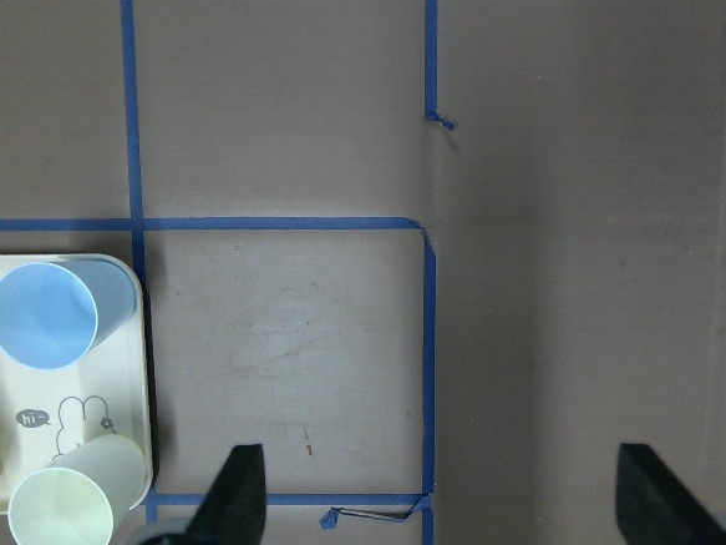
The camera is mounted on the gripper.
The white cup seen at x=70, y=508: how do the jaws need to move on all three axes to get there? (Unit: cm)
left by 28.2, then down by 18.5, then forward by 28.2
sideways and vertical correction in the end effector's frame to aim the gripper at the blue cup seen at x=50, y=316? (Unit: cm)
left by 28.7, then down by 2.8
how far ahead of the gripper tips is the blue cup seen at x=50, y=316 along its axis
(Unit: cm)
28.3
